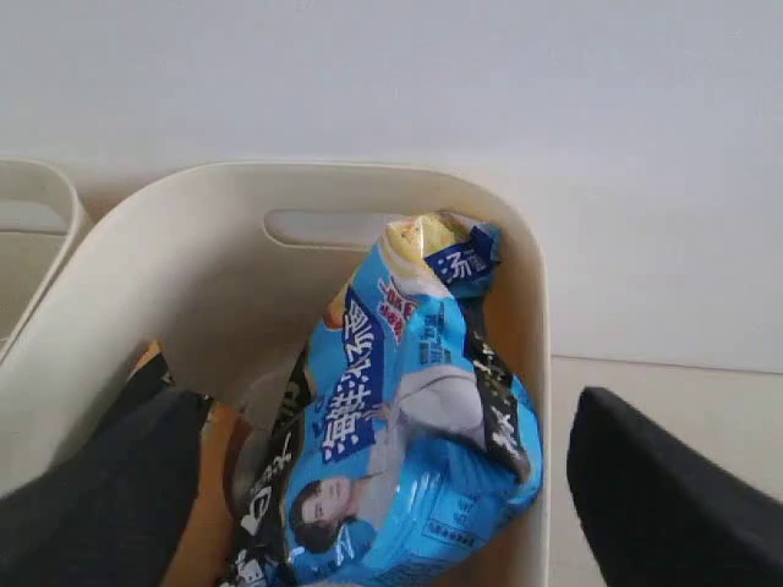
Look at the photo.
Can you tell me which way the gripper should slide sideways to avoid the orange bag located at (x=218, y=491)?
right
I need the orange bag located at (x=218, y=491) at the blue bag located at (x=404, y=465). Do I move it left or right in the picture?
right
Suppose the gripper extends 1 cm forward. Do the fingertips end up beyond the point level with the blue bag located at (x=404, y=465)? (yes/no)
No.
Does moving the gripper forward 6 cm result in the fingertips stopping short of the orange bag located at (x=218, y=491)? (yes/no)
Yes.
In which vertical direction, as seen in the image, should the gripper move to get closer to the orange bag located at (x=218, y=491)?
down
